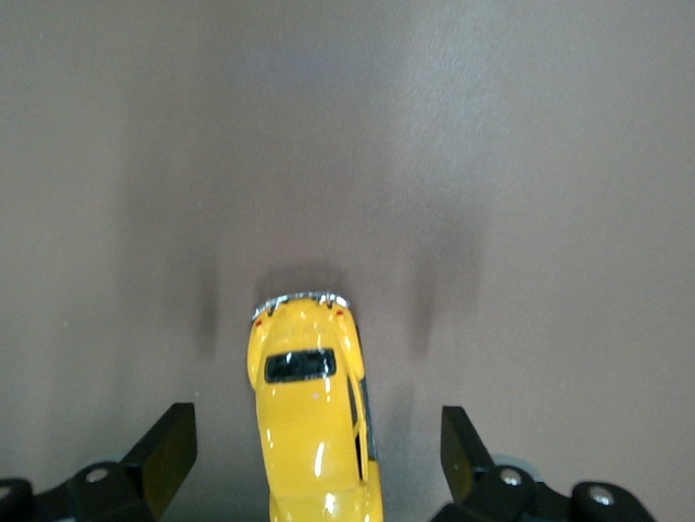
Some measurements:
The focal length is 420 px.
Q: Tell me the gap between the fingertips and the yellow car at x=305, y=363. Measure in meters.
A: 0.026 m
